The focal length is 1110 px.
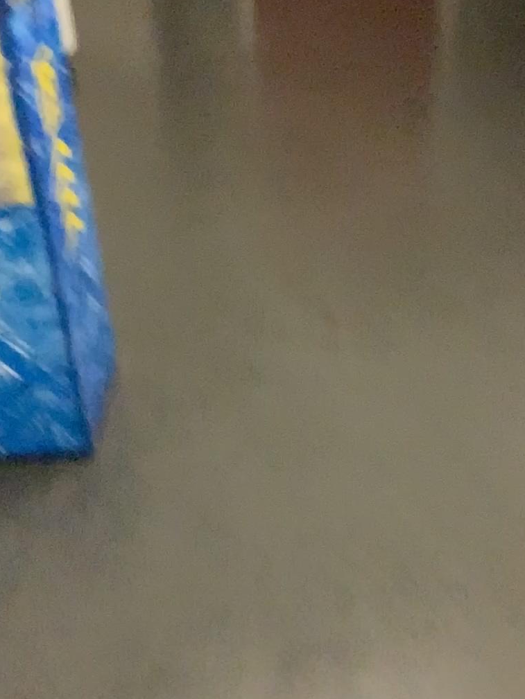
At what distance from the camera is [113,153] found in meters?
3.47

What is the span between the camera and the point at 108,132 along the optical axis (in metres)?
3.62

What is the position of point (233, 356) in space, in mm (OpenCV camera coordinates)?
(-65, 14, 2467)

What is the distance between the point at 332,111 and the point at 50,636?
2313mm

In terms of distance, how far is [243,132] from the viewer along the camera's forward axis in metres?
3.55

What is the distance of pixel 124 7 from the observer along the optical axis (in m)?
4.78

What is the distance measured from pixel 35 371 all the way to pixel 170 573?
0.46m

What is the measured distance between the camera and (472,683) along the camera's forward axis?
65.4 inches

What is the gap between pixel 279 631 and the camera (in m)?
1.78

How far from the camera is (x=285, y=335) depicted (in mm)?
2525

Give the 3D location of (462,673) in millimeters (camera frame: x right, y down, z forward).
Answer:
(301, 488, 1680)

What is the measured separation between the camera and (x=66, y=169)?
1.92m

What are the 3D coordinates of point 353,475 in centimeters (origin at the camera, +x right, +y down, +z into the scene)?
(17, 24, 209)

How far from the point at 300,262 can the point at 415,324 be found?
16.2 inches

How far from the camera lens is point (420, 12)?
459 centimetres
